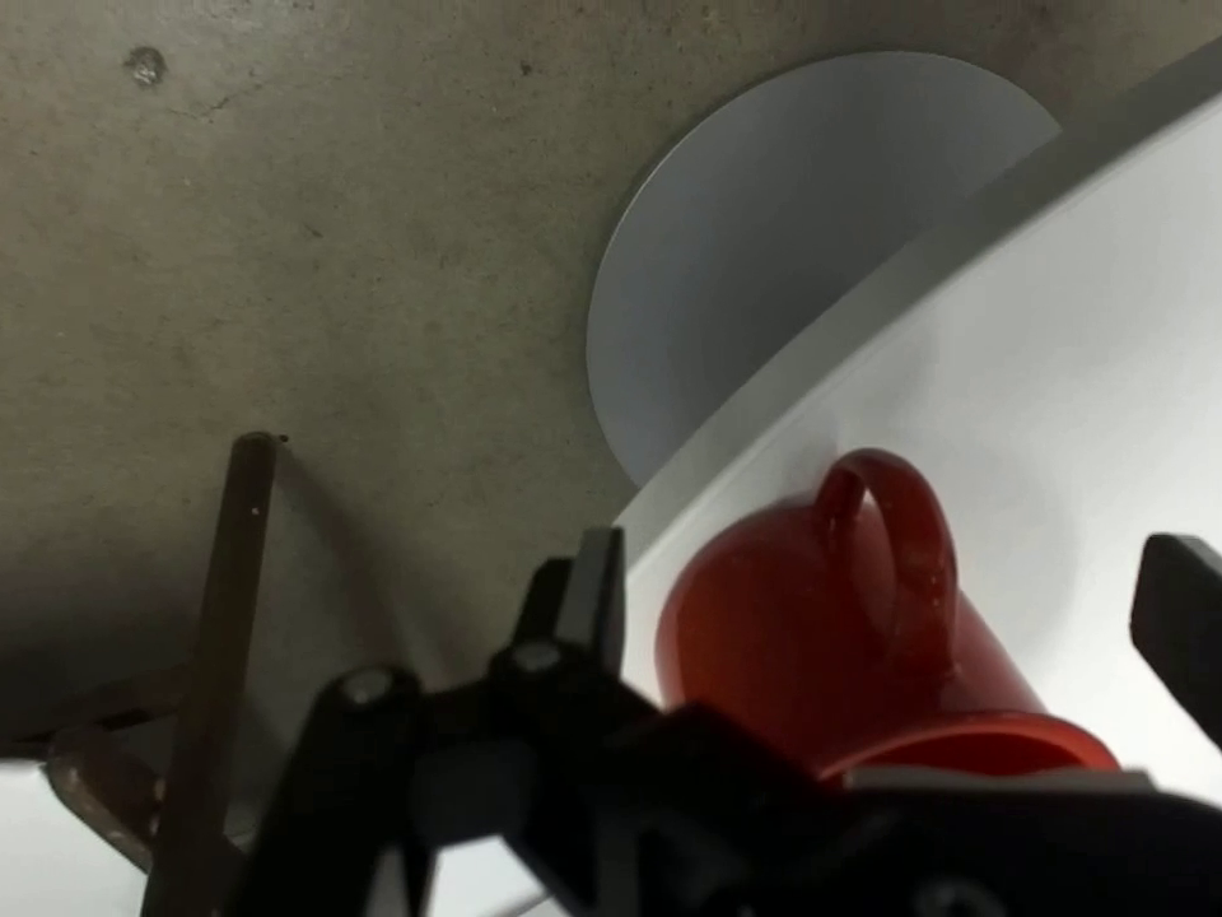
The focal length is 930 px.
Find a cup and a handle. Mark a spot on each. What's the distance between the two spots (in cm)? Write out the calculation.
Cup: at (821, 634), depth: about 19.4 cm
Handle: at (867, 469), depth: about 19.7 cm
Offset across the image: about 3.6 cm
Depth offset = 19.7 - 19.4 = 0.3 cm
Distance = sqrt(offset across the image^2 + depth offset^2) = sqrt(3.6^2 + 0.3^2) = 3.6 cm
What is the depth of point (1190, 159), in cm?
20.7
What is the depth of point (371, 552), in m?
1.099
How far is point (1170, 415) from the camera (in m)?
0.244
